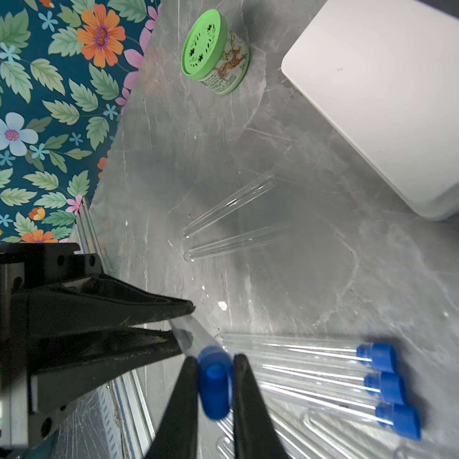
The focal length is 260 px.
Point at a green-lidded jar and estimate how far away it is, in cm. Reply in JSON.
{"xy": [215, 56], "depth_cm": 27.2}
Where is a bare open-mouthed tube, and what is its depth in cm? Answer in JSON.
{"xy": [264, 182], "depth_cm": 25.9}
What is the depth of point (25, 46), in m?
0.50
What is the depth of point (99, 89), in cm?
58.4
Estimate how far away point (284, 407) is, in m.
0.21
